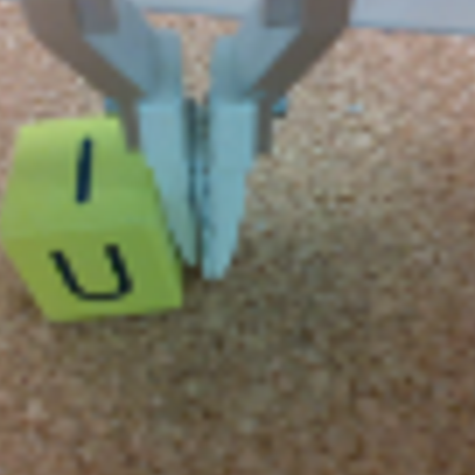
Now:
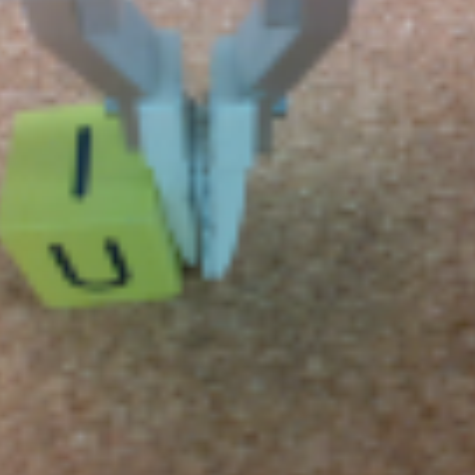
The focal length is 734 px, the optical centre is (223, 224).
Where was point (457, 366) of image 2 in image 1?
[171, 412]
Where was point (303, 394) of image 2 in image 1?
[17, 435]
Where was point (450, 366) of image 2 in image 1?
[164, 412]
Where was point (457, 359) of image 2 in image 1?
[173, 405]
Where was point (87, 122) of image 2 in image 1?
moved
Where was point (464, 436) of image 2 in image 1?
out of view
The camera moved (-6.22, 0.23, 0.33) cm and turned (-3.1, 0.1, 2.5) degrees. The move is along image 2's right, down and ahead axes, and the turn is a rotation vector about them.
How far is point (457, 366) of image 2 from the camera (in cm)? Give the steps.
In image 1: (171, 412)
Lens distortion: small
With the camera's turn undone = (171, 412) rotated by (3.1, -0.1, -2.5) degrees = (178, 372)
Disparity in x = 178 - 457 = -279 px
Pixels from centre = 178 - 223 = -45 px
Depth = (focal length * move right - pixels from centre * move ahead) / disparity = (734 * (-6.22) - (-45) * 0.33) / (-279) = (-4565.48 - (-14.85)) / (-279) = -4550.63 / (-279) = 16.3 cm
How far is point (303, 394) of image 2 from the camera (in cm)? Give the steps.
In image 1: (17, 435)
Lens distortion: small
With the camera's turn undone = (17, 435) rotated by (3.1, -0.1, -2.5) degrees = (27, 401)
Disparity in x = 27 - 303 = -276 px
Pixels from centre = 27 - 223 = -196 px
Depth = (focal length * move right - pixels from centre * move ahead) / disparity = (734 * (-6.22) - (-196) * 0.33) / (-276) = (-4565.48 - (-64.68)) / (-276) = -4500.8 / (-276) = 16.3 cm
